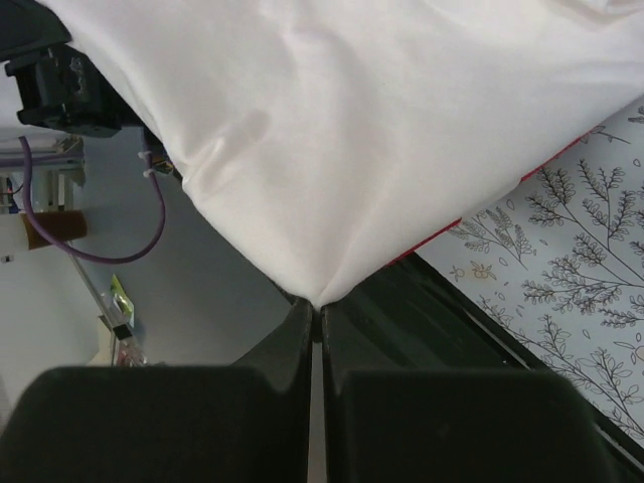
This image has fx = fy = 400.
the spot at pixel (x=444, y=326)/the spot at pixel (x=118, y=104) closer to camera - the spot at pixel (x=444, y=326)
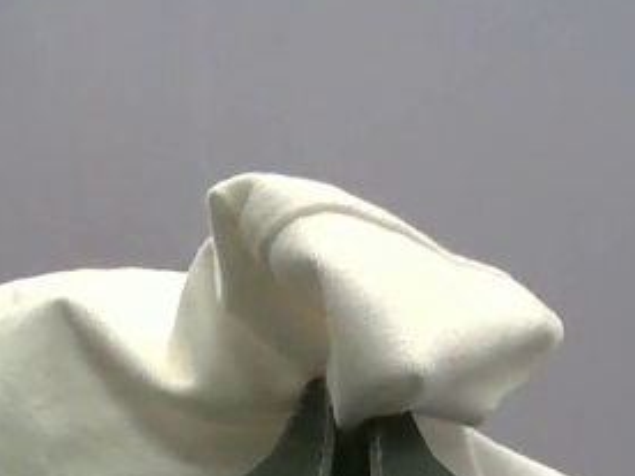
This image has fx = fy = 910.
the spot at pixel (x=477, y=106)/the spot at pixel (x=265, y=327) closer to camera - the spot at pixel (x=265, y=327)
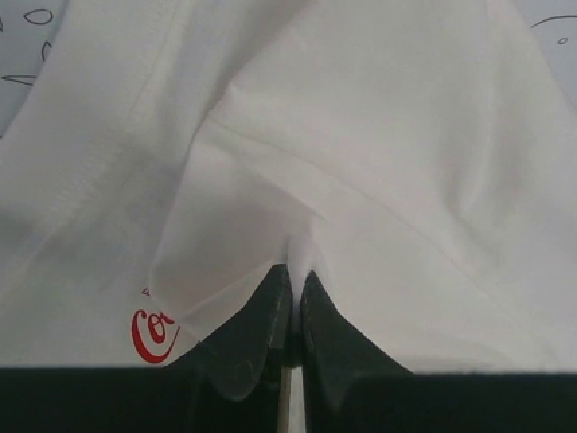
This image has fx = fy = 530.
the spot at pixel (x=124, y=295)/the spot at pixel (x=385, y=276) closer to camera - the spot at pixel (x=124, y=295)
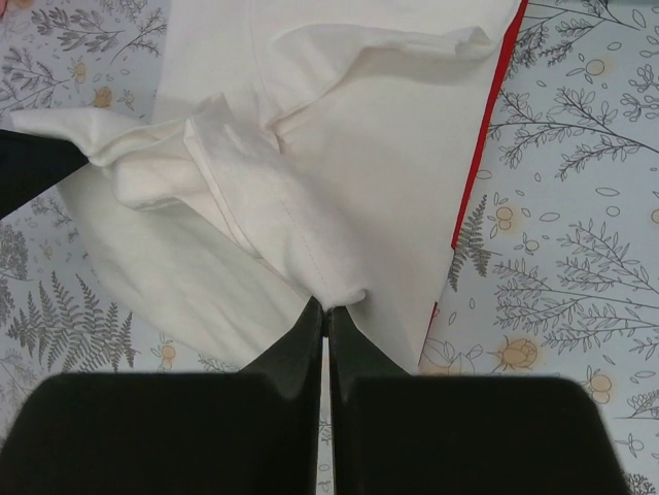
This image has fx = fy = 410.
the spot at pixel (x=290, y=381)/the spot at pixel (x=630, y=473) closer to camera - the spot at pixel (x=290, y=381)
